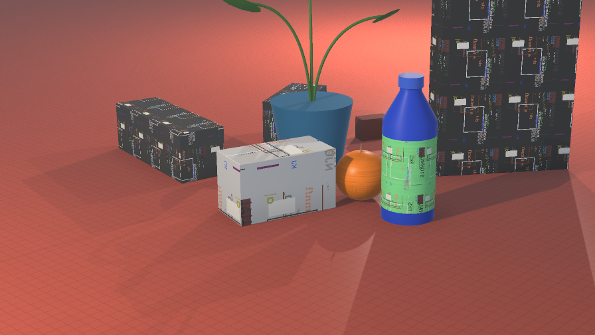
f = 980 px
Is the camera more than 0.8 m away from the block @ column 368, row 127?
yes
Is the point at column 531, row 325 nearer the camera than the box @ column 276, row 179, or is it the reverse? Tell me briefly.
Looks like the point at column 531, row 325.
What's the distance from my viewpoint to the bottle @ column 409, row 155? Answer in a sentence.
It's 1.14 m away.
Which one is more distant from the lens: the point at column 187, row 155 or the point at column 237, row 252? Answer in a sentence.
My answer is the point at column 187, row 155.
